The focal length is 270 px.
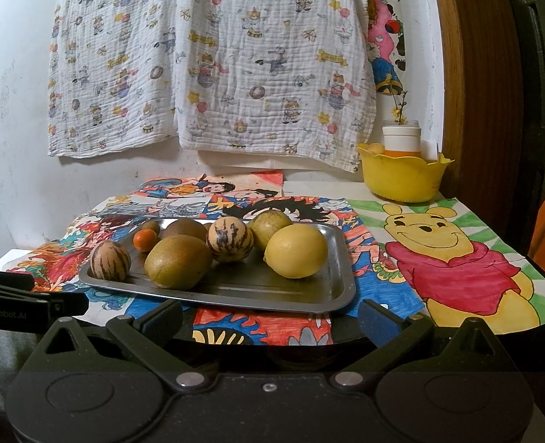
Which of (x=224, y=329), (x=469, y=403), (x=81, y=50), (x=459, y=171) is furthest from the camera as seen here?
(x=81, y=50)

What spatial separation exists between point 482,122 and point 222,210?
1.919 feet

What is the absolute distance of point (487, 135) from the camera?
1.424 feet

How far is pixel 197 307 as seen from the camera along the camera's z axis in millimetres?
228

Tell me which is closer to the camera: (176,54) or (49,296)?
(49,296)

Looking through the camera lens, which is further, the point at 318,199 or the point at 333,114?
the point at 333,114

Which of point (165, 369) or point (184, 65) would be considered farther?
point (184, 65)

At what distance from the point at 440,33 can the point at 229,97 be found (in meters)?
0.544

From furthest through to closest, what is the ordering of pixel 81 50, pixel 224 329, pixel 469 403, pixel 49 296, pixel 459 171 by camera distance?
pixel 81 50 > pixel 459 171 > pixel 224 329 > pixel 49 296 > pixel 469 403

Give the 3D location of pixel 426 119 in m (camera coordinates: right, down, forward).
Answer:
(0.394, -0.268, 0.578)

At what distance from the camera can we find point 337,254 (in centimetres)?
29.5

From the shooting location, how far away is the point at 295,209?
1.552ft

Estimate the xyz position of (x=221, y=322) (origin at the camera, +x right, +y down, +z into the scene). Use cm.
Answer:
(-4.3, 8.5, 21.3)

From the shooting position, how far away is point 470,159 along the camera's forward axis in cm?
46.5

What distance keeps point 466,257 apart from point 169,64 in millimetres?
732

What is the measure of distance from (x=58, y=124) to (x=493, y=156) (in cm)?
120.8

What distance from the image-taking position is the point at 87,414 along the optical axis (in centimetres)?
3.4

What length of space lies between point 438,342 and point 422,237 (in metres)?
0.336

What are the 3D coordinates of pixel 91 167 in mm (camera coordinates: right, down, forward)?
(-561, -175, 695)

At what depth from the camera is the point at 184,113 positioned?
55.6cm

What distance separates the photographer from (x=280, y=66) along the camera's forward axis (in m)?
0.550

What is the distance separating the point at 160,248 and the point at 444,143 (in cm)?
61.7

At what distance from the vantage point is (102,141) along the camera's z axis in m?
0.649
